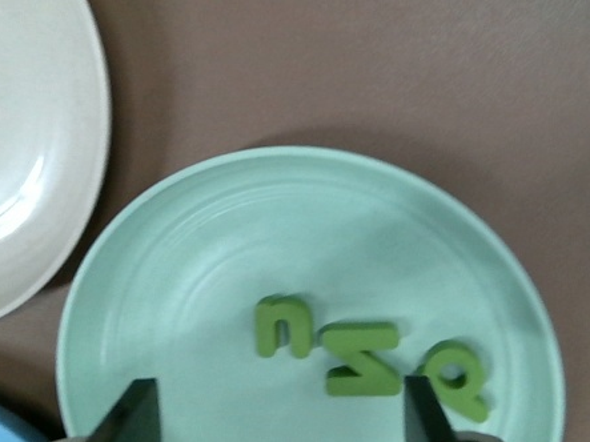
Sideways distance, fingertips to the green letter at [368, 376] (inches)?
Right by 1.3in.

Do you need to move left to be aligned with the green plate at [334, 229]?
No.

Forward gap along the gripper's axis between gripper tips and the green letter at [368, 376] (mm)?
About 49mm.

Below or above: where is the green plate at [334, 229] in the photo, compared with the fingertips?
Above.

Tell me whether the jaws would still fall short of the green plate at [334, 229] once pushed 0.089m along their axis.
No.

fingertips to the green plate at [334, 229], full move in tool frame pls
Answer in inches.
Right by 0.8in, up by 1.7in and forward by 2.0in.

